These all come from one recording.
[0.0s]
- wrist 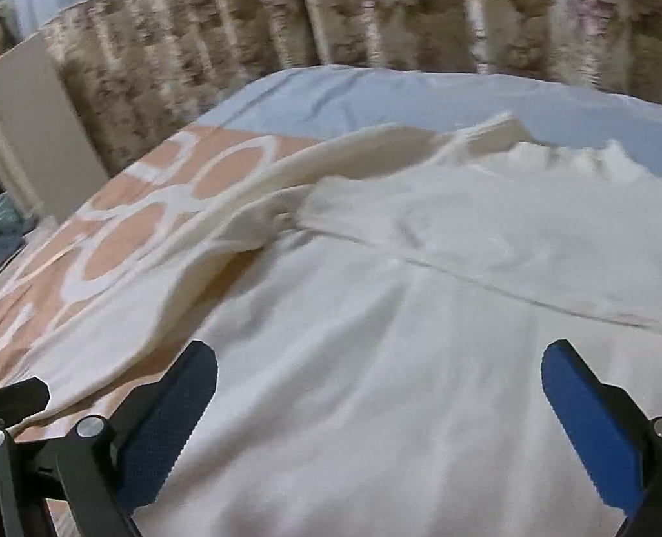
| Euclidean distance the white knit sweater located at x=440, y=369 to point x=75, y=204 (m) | 1.683 |
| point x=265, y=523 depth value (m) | 0.172 |
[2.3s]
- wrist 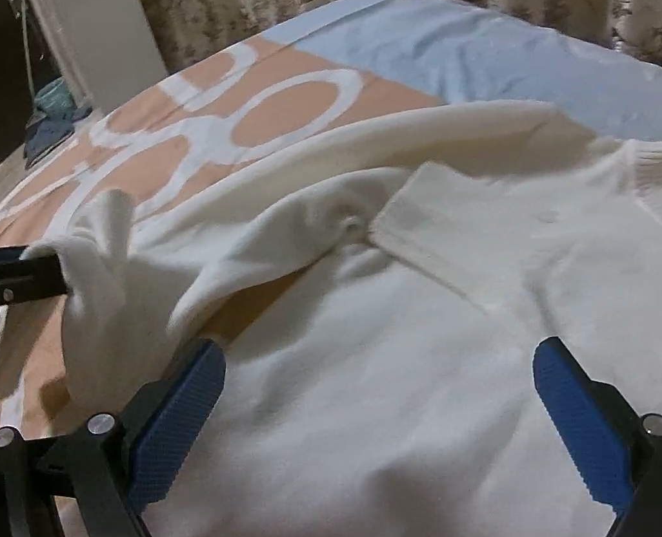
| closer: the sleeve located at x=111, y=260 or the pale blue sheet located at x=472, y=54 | sleeve |
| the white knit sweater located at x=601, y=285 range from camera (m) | 0.161 |
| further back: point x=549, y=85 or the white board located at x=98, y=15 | white board located at x=98, y=15 |
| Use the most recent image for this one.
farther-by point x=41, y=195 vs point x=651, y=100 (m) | 0.060 |
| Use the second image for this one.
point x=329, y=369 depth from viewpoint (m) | 0.170 |
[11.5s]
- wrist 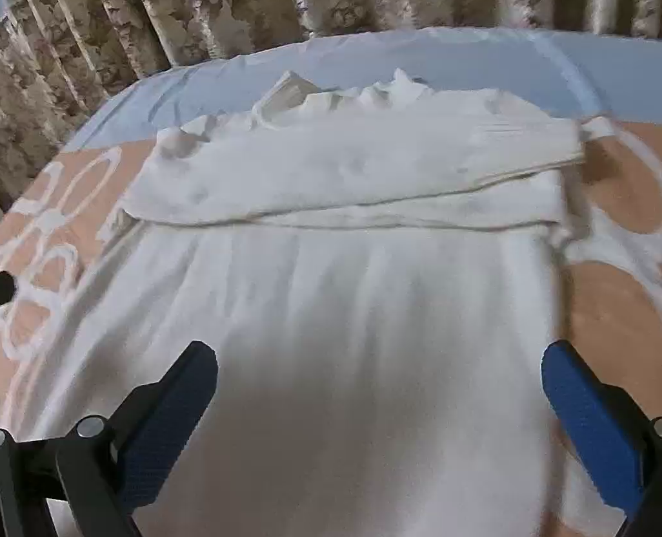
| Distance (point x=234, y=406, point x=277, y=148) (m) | 0.239 |
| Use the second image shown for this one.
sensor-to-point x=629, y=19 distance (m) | 0.374 |
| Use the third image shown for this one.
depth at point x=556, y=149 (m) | 0.232 |
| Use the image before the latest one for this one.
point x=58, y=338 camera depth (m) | 0.212 |
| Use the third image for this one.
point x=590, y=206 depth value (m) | 0.229 |
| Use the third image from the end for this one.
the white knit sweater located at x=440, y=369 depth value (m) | 0.215 |
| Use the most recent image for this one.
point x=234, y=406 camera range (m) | 0.209 |
